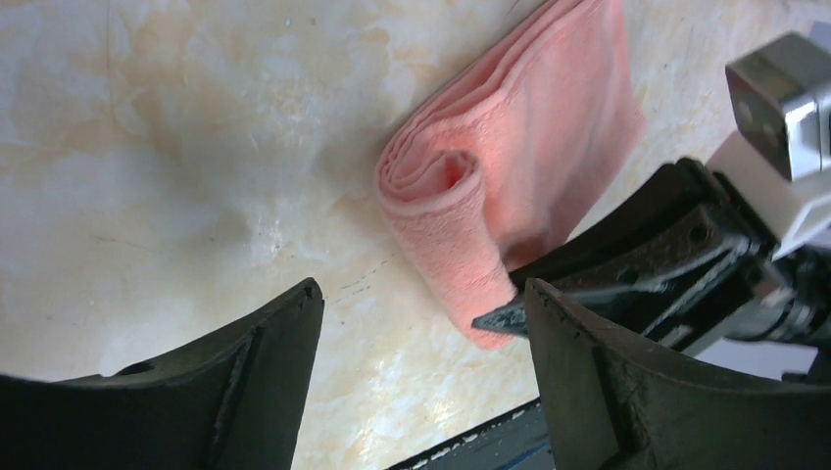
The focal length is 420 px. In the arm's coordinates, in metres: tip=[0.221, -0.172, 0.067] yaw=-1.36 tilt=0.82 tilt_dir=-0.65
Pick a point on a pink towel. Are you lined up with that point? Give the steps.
Pink towel: pixel (503, 159)
Going straight down, the gripper lands at: (341, 241)
Gap right in the picture ≈ 0.072 m
Gap up in the picture ≈ 0.033 m
Picture right, in the arm's axes = (cos(yaw), sin(yaw)) = (cos(-1.36), sin(-1.36)) = (0.209, -0.978)
Picture up, in the arm's axes = (-sin(yaw), cos(yaw)) = (0.978, 0.209)
Move = gap right * picture right + gap up * picture up = 0.072 * (0.209, -0.978) + 0.033 * (0.978, 0.209) = (0.047, -0.064) m
New position = tip + move = (0.221, -0.172) + (0.047, -0.064) = (0.268, -0.236) m
Distance to move = sqrt(0.047^2 + (-0.064)^2) = 0.079 m
Lined up (within 0.02 m)? 0.079 >= 0.02, so no
